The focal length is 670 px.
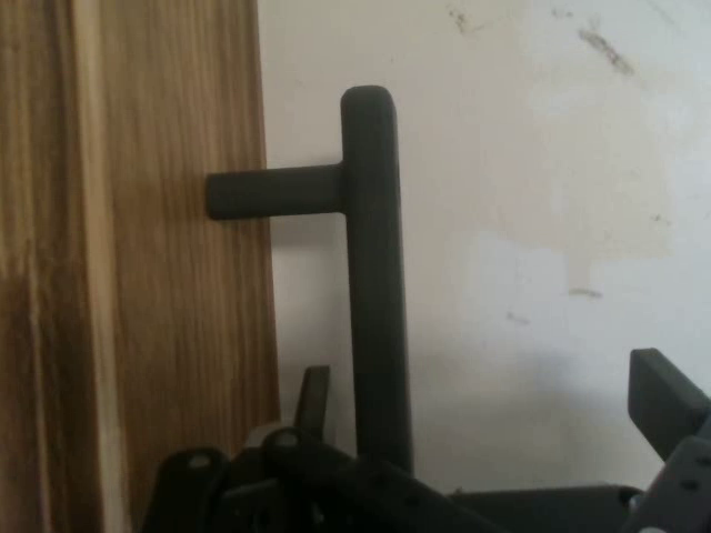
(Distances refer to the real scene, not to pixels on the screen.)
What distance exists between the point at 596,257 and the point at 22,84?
18.6 centimetres

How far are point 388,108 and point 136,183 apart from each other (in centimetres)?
7.2

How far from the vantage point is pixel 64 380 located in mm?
134

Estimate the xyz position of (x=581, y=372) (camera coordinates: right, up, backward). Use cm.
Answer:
(8.0, -3.8, -24.0)

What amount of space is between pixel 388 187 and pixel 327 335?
0.085m

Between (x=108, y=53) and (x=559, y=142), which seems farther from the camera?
(x=559, y=142)

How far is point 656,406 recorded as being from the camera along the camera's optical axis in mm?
159

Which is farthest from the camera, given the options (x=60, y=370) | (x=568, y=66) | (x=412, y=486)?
(x=568, y=66)

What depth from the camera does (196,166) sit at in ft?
0.632

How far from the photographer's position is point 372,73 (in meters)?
0.249

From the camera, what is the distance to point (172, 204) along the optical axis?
0.578 feet

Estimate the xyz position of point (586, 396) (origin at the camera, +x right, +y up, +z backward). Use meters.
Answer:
(0.082, -0.047, -0.240)

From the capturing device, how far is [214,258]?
0.663 feet

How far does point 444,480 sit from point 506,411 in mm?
34

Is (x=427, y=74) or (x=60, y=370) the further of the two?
(x=427, y=74)

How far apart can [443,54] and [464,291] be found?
0.086 meters

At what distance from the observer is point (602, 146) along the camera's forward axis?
0.774 feet

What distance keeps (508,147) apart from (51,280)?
16.4cm

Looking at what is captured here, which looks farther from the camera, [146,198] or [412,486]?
[146,198]

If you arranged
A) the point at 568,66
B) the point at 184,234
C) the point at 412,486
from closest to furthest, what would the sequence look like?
the point at 412,486 < the point at 184,234 < the point at 568,66

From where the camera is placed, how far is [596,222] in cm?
23.7

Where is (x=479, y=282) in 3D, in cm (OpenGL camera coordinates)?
(4.5, -0.6, -24.5)

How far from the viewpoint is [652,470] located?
0.238 metres
